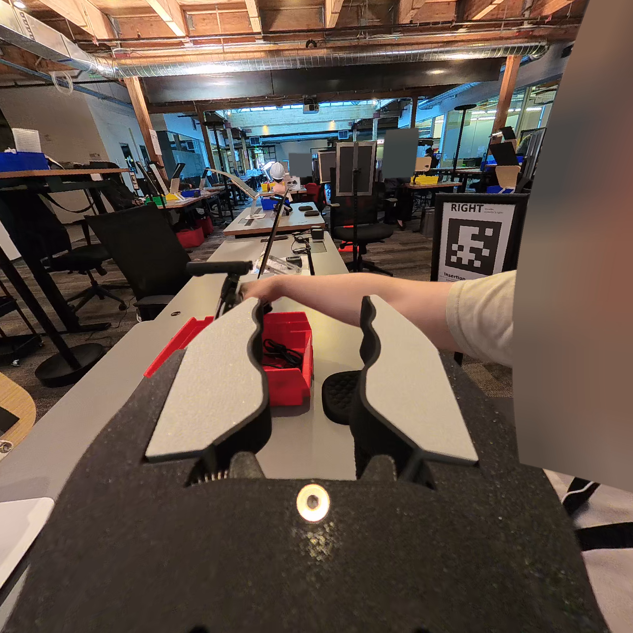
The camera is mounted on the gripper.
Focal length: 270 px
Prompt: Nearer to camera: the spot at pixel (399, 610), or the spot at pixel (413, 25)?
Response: The spot at pixel (399, 610)

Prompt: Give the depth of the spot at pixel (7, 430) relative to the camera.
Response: Roughly 0.331 meters

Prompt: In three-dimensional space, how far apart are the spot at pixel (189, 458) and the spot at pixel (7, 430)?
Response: Roughly 0.462 meters

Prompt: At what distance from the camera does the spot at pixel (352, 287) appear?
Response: Roughly 0.448 meters

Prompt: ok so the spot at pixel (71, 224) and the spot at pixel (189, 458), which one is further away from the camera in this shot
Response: The spot at pixel (71, 224)

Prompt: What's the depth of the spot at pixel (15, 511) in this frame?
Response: Roughly 0.379 meters

